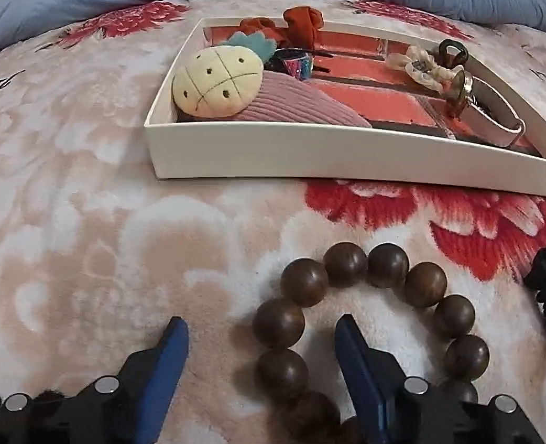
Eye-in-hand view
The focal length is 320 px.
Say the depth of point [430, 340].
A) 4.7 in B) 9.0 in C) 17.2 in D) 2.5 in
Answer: A
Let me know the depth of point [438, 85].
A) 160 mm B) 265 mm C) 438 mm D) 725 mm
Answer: B
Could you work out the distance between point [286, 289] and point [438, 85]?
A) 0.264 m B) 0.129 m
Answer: A
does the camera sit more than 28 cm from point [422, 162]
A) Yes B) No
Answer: B
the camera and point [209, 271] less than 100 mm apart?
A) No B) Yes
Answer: A
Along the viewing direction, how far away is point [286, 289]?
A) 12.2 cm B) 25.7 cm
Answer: A
